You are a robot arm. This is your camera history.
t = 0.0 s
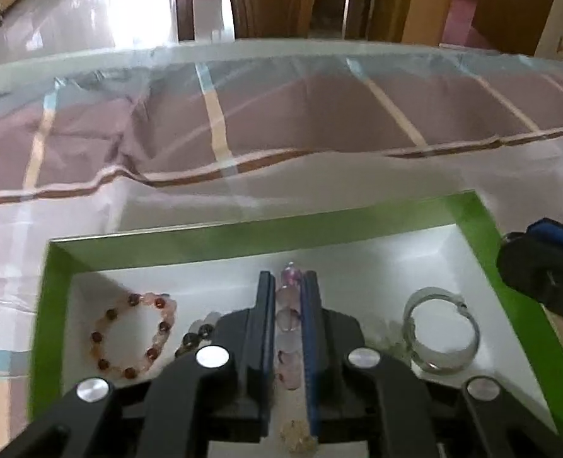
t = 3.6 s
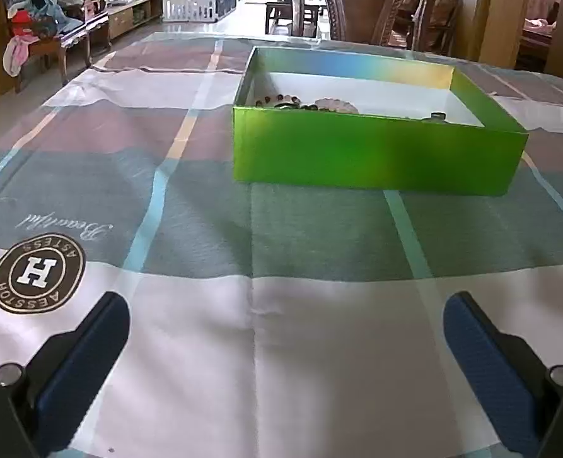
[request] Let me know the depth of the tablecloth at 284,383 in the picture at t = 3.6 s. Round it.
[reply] 20 cm.
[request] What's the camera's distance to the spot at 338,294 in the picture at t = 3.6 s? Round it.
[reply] 25 cm.
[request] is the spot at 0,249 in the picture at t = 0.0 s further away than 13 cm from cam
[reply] Yes.
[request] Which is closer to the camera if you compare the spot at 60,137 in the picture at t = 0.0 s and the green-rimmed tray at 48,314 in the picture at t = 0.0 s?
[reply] The green-rimmed tray at 48,314 in the picture at t = 0.0 s.
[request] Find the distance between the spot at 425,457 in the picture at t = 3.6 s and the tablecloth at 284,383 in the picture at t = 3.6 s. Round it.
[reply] 9 cm.
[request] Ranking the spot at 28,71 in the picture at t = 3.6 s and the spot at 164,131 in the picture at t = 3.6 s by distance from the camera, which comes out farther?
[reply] The spot at 28,71 in the picture at t = 3.6 s.
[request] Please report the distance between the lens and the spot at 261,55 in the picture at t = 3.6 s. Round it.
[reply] 46 cm.
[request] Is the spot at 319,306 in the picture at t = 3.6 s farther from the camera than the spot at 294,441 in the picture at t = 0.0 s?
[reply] Yes.
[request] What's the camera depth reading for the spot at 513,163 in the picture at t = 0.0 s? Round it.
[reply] 37 cm.
